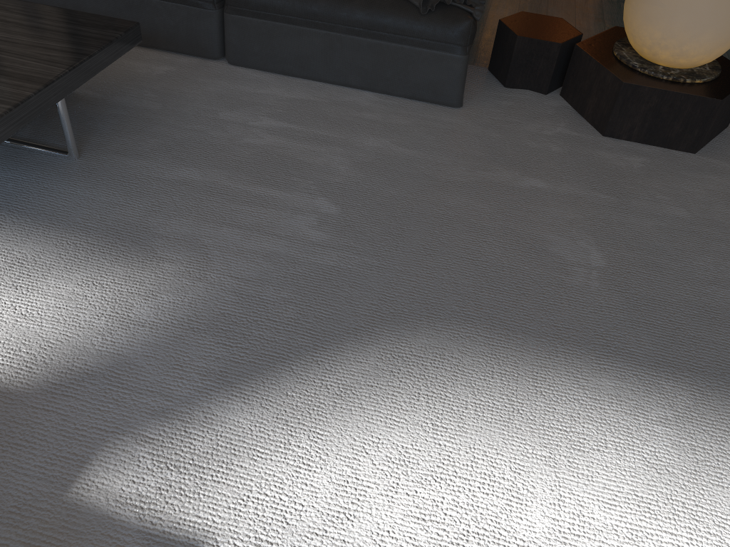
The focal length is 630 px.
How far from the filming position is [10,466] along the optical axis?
127 cm

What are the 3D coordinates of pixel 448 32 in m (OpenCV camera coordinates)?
(0.32, -0.93, 2.43)

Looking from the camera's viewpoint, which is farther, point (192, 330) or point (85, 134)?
point (85, 134)

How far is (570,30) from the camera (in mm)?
2732

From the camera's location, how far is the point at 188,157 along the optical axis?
7.10 ft

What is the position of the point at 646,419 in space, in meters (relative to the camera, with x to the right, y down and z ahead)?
(0.67, 0.34, 1.49)

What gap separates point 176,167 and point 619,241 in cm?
146

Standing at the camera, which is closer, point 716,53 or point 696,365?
point 696,365

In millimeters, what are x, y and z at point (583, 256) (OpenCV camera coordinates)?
(672, -54, 1943)

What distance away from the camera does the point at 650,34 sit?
7.77ft

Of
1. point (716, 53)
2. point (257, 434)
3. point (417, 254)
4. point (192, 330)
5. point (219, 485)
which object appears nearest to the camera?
point (219, 485)

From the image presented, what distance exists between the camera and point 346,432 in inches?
55.1

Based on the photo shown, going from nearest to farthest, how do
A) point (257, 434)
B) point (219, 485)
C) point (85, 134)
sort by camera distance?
point (219, 485) → point (257, 434) → point (85, 134)

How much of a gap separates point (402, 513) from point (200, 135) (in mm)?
1551

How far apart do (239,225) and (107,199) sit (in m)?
0.42

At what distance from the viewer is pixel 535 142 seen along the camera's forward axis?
2445mm

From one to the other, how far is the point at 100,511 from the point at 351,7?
2.00 metres

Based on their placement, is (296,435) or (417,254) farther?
(417,254)

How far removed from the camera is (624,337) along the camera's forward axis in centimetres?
169

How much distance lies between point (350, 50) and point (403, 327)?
4.55ft

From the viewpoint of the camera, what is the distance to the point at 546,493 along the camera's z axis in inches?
52.4

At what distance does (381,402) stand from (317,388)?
0.15m

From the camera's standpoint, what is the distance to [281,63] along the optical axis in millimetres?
2655
